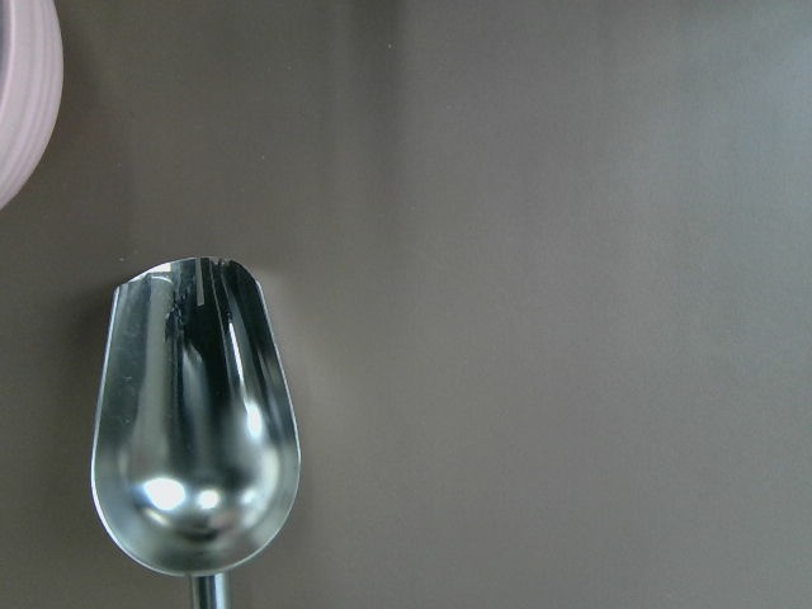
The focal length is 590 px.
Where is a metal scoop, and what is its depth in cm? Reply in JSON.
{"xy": [196, 466], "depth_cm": 28.5}
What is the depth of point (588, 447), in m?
0.316
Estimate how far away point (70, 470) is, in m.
0.311
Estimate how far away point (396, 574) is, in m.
0.321
